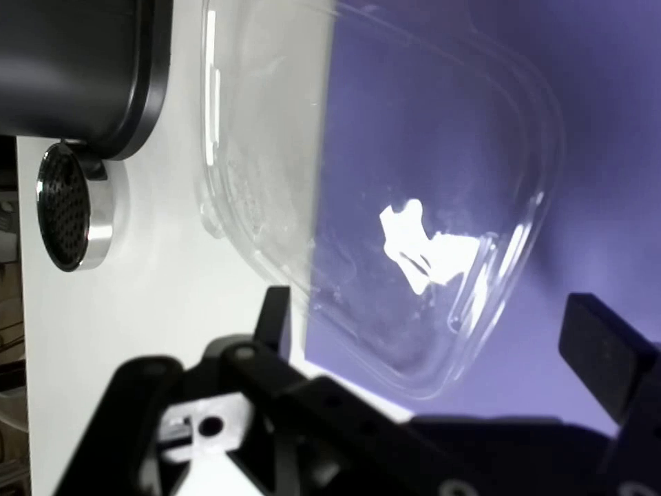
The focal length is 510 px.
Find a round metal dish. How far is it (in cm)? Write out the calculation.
Location: (73, 188)
Edge pixels: (75, 144), (75, 269)
Size in pixels = 269 - 144 = 125 px
Real size ~ 8.6 cm
Depth = focal length * real size / size in pixels = 510 * 8.6 / 125 = 35.1 cm
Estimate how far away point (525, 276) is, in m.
0.184
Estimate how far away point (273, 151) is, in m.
0.262
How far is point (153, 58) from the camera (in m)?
0.308
